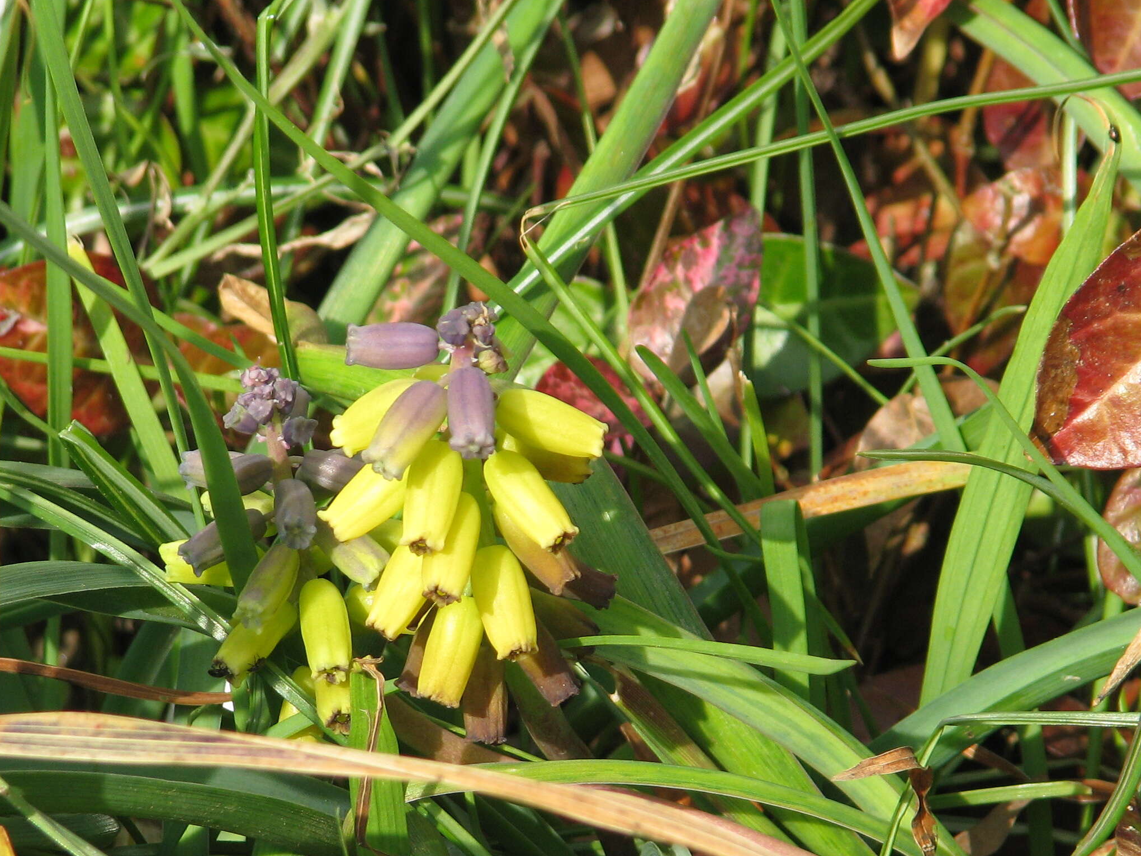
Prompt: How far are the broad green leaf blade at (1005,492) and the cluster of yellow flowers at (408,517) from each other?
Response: approx. 70 millimeters

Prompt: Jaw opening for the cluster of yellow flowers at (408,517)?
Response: approx. 42 millimeters

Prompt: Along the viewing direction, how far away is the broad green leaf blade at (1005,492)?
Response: approx. 191 millimeters

